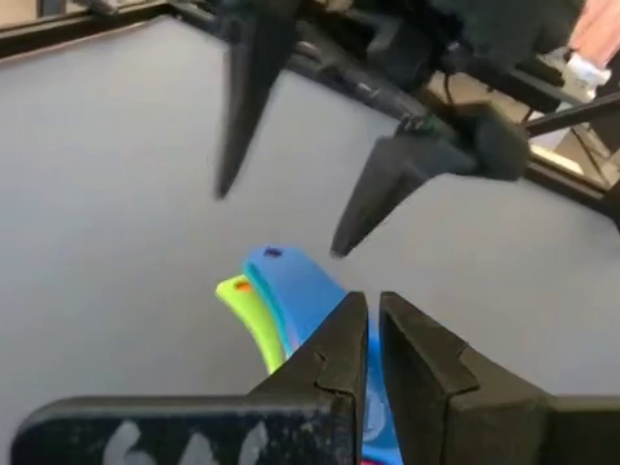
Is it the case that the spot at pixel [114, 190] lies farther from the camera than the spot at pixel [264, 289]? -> Yes
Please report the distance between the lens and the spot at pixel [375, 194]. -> It's 8.0 inches away.
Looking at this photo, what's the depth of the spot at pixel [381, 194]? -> 7.9 inches from the camera.
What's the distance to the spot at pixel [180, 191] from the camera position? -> Estimated at 12.9 inches.
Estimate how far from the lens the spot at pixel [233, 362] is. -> 9.3 inches, roughly.
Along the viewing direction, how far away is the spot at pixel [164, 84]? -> That's 17.4 inches.
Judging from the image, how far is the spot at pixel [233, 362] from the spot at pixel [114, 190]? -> I'd say 6.2 inches.
